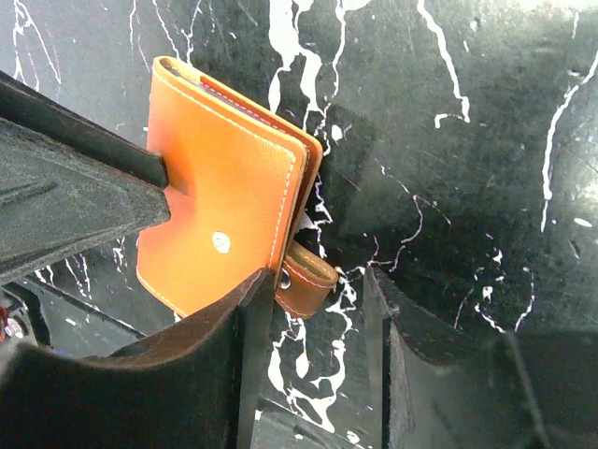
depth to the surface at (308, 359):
7.3 inches
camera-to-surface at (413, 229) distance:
5.3 inches
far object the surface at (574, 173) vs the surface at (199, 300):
The surface at (199, 300)
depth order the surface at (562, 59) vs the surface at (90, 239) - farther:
The surface at (90, 239)
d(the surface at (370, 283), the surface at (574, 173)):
2.5 inches
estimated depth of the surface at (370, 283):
4.8 inches
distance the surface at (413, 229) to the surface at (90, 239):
4.2 inches
